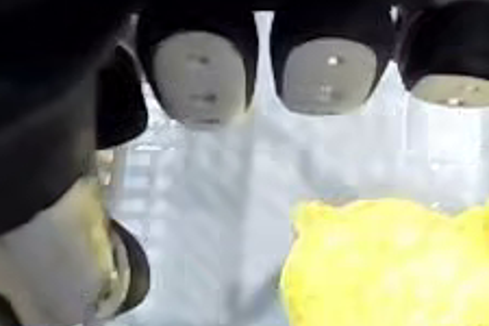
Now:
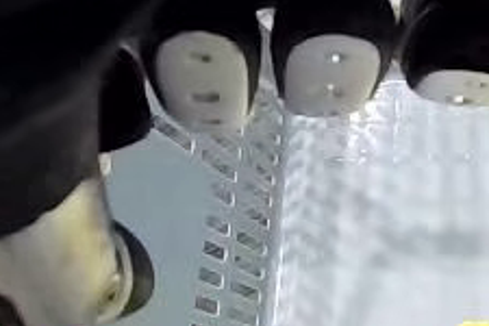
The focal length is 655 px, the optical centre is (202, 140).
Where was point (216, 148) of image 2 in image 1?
hidden
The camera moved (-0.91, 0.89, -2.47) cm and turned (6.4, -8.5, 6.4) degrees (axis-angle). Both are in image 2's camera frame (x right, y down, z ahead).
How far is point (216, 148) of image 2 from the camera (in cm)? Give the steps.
Match in image 1: hidden, so can't triangulate
Estimated depth: about 33.3 cm
